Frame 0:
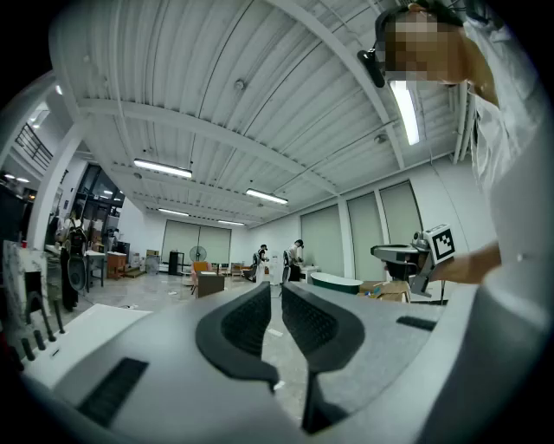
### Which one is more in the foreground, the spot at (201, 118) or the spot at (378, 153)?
the spot at (201, 118)

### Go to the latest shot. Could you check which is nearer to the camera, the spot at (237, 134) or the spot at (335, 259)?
the spot at (237, 134)

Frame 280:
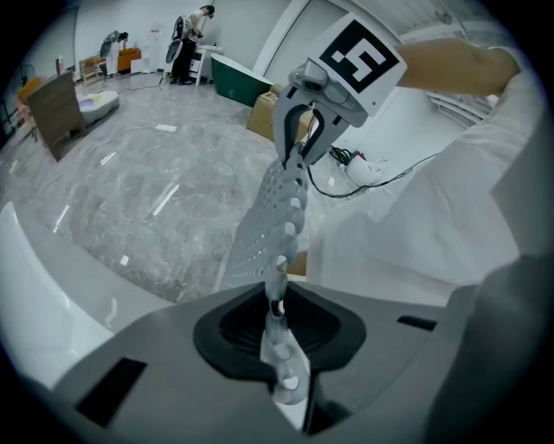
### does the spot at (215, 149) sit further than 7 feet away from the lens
no

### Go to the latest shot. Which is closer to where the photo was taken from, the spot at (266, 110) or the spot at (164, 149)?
the spot at (164, 149)

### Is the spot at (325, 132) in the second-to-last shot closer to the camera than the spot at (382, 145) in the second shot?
yes

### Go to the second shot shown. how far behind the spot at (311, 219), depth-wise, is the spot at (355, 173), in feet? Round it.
3 feet

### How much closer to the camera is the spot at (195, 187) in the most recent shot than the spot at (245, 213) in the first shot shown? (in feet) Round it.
17 feet

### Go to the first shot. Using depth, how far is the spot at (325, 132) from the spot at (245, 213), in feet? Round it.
16 feet

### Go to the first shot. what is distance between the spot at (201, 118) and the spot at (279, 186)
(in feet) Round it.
8 feet

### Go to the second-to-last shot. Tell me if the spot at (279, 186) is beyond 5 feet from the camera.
yes

